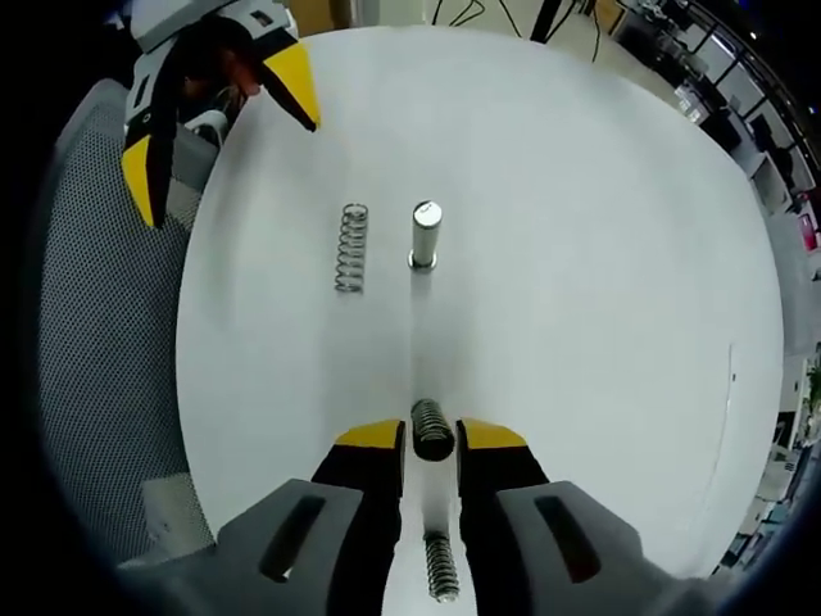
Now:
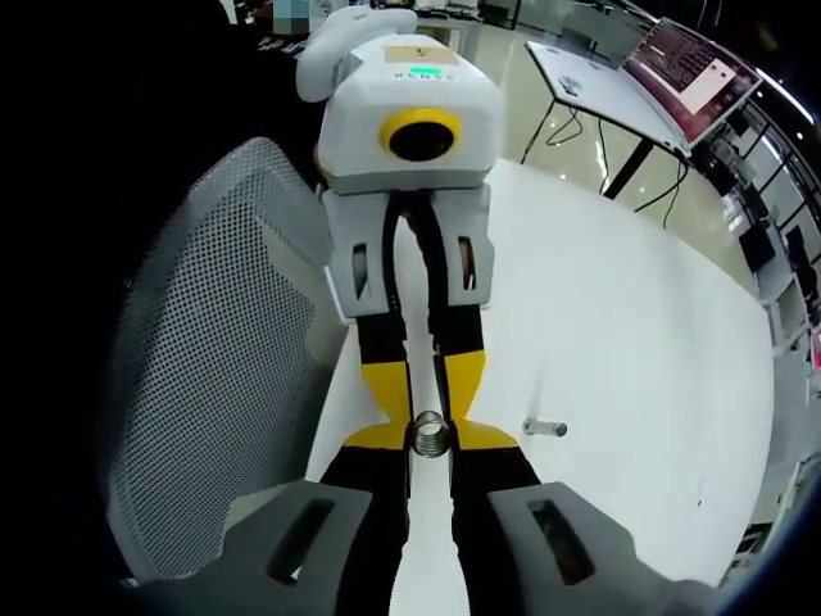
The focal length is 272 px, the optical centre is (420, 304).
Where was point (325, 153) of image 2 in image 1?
moved
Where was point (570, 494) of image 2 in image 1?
on the gripper
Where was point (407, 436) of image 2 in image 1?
on the gripper
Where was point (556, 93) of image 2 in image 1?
out of view
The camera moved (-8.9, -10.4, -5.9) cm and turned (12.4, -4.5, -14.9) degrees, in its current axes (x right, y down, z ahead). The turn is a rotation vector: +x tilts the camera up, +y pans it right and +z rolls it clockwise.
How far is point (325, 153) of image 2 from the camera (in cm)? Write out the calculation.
Same point in image 1: it moved, so can't triangulate
Estimated depth ≈ 8.3 cm
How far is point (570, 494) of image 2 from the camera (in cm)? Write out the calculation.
Same point in image 1: it moves with the camera, so can't triangulate
Estimated depth ≈ 4.6 cm
